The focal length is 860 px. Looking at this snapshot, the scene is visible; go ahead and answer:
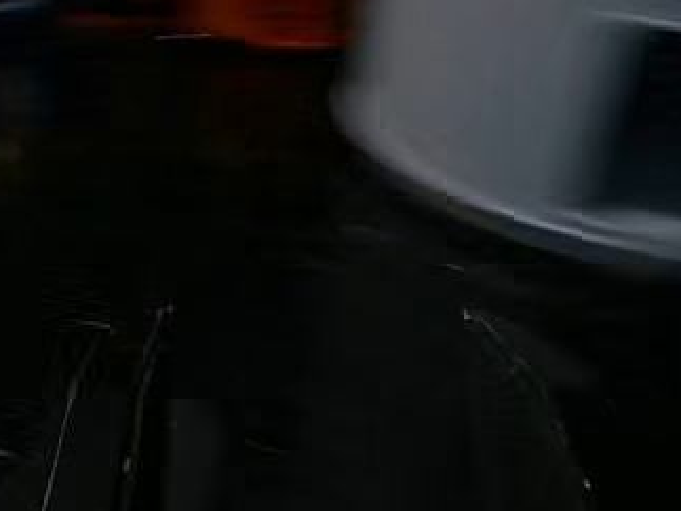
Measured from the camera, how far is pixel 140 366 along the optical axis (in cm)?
9.1

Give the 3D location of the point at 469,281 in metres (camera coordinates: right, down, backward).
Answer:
(0.042, 0.009, -0.292)

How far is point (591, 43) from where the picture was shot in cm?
28.0

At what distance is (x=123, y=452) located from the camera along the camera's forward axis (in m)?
0.08

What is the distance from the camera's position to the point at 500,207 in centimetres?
31.4

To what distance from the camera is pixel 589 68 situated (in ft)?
0.94

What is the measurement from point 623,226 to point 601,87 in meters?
0.05

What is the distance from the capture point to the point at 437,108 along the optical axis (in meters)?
0.32

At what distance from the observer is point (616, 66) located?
0.29 meters

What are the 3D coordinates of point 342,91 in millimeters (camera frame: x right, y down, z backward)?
(0, -84, -438)

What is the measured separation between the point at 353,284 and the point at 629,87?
0.12 m

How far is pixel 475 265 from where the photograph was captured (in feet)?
1.00

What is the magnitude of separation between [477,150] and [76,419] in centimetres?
25.2

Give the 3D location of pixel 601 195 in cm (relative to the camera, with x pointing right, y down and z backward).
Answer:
(9.4, -2.2, -32.0)

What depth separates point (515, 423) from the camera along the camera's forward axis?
0.09 meters

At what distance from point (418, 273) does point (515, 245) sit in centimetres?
4.7
